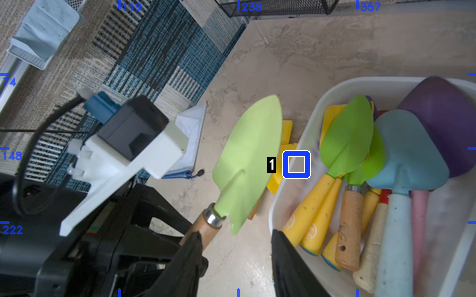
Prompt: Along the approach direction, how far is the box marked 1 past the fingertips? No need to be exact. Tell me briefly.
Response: Close to 15 cm.

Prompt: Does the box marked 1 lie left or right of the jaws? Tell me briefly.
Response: I'm going with right.

